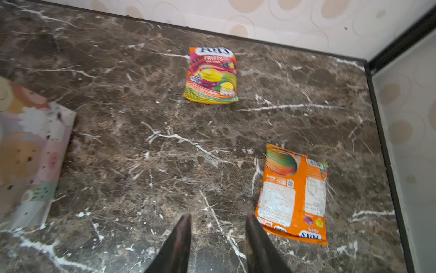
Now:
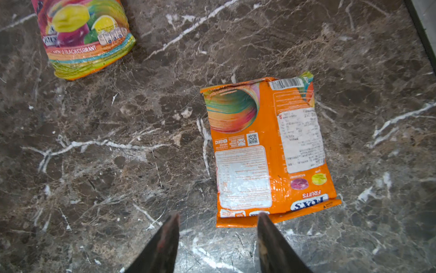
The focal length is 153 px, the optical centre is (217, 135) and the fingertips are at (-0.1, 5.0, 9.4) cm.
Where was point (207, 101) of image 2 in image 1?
[269, 151]
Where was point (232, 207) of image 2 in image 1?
[266, 217]
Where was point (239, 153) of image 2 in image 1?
[280, 188]
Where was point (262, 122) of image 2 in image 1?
[298, 177]
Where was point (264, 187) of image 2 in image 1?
[289, 213]
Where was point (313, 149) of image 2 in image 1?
[320, 204]
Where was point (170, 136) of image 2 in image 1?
[236, 159]
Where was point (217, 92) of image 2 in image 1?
[276, 149]
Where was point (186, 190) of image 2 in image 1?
[235, 196]
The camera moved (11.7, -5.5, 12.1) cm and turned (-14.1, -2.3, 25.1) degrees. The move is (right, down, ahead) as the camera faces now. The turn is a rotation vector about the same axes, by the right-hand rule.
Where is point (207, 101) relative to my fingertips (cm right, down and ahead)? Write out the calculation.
Match in image 1: (269, 151)
Lens distortion: small
With the camera's turn undone = (269, 151) rotated by (14.1, 2.3, -25.1) degrees = (271, 88)
Disparity in x = 271 - 207 = 64 px
Pixels from centre = 271 - 217 = 54 px
Depth = (focal length · move right - pixels from centre · move ahead) / disparity = (153 · 11.7 - 54 · 12.1) / 64 = (1790.1 - 653.4) / 64 = 1136.7 / 64 = 17.8 cm
Right of the camera ≈ -1.2 cm
Down from the camera ≈ -3.6 cm
Offset = (right, down, depth) - fingertips = (-1.2, -3.6, 17.8) - (-0.1, 5.0, 9.4) = (-1.1, -8.6, 8.4) cm
Between the fingers? no
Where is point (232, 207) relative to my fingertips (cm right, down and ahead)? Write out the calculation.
Match in image 1: (266, 217)
Lens distortion: small
With the camera's turn undone = (266, 217) rotated by (14.1, 2.3, -25.1) degrees = (289, 148)
Disparity in y = 148 - 207 = -59 px
Pixels from centre = 148 - 135 = 13 px
Depth = (focal length · move down - pixels from centre · move ahead) / disparity = (153 · (-5.5) - 13 · 12.1) / (-59) = (-841.5 - 157.3) / (-59) = -998.8 / (-59) = 16.9 cm
Right of the camera ≈ 1.7 cm
Down from the camera ≈ 7.5 cm
Offset = (right, down, depth) - fingertips = (1.7, 7.5, 16.9) - (-0.1, 5.0, 9.4) = (1.8, 2.5, 7.5) cm
Between the fingers? no
